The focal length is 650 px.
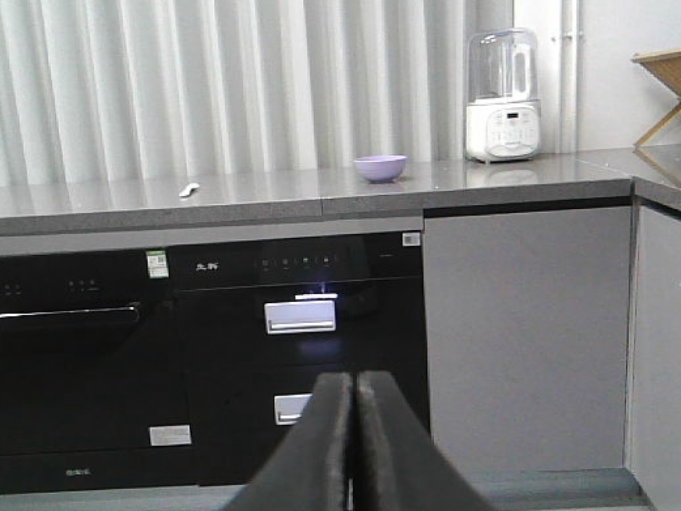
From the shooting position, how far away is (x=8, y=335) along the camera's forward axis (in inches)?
60.67

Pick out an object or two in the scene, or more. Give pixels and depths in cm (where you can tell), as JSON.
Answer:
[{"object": "spoon", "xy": [190, 191]}, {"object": "bowl", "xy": [379, 166], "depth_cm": 155.8}]

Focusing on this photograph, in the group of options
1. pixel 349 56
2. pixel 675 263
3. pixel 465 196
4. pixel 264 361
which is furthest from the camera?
pixel 349 56

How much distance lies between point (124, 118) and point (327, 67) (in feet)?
2.183

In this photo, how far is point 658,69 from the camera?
179.5cm

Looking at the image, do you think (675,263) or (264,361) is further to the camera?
(264,361)

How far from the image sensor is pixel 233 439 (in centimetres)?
160.2

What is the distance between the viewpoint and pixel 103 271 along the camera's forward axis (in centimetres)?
150.2

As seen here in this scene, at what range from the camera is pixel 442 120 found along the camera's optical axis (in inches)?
79.61

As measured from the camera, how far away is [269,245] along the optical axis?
1.471 m

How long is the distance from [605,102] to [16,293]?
1.684 metres

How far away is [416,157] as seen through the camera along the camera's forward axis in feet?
6.695

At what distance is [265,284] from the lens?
4.904 ft

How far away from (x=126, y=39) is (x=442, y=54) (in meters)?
0.957

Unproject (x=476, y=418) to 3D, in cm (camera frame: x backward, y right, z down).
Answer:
(-155.2, 32.6, 39.2)

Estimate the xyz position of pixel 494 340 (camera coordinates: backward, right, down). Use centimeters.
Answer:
(-149.6, 35.7, 19.7)

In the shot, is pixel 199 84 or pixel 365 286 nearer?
pixel 365 286

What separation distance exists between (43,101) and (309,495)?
2294 mm
